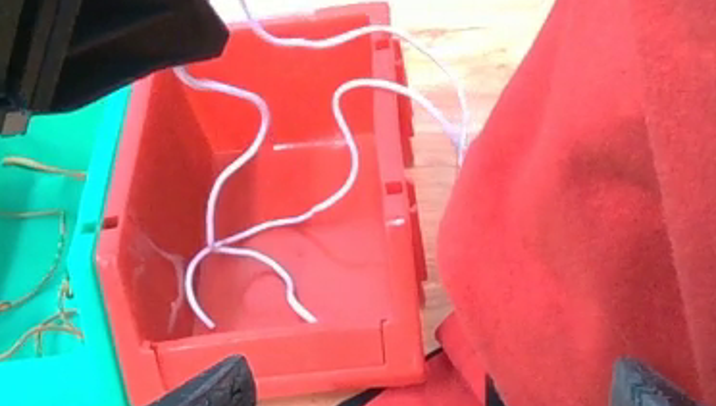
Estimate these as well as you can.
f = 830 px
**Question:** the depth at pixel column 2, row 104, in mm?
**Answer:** 229 mm

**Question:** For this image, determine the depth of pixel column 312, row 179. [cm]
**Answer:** 44.5 cm

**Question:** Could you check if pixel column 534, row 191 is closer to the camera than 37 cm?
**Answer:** Yes

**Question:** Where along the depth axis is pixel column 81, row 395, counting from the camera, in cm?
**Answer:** 34.2 cm

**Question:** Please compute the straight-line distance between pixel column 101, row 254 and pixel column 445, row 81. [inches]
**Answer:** 9.0 in

